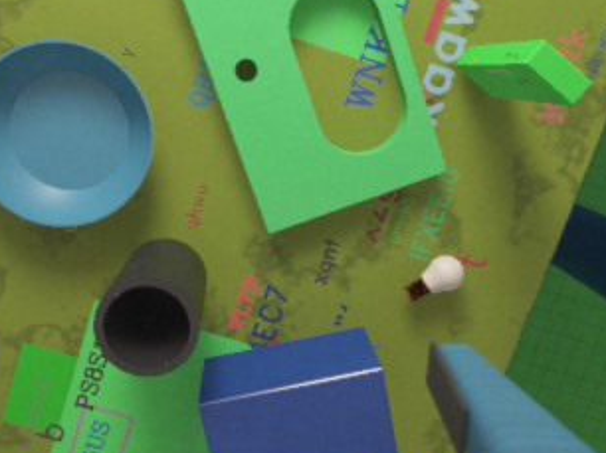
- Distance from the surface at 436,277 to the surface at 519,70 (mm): 136 mm
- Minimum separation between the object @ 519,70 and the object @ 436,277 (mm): 93 mm
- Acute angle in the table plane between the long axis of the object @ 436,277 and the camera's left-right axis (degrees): 31°
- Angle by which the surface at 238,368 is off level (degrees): 90°
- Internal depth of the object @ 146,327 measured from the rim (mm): 75 mm
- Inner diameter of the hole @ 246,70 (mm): 13 mm
